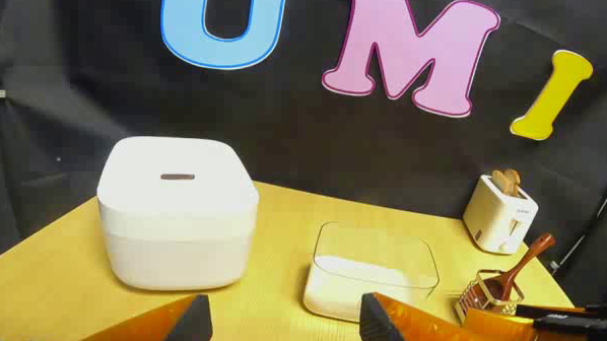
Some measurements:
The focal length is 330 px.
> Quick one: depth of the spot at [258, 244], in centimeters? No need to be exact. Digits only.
63
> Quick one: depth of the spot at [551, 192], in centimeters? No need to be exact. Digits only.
76
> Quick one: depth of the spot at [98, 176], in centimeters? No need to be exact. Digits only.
85
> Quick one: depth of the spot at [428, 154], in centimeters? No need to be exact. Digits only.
77
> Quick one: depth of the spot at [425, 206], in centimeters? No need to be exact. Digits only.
87
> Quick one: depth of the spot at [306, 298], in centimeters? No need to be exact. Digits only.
47
